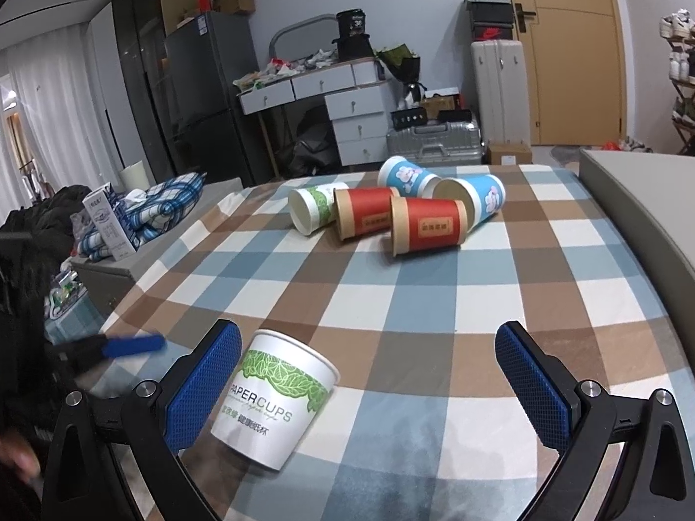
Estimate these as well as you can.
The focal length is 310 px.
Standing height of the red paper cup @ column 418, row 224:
6.3 centimetres
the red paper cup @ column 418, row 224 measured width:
5.4 centimetres
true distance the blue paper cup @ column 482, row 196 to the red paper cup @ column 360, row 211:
14.9 centimetres
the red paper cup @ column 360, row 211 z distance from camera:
37.1 centimetres
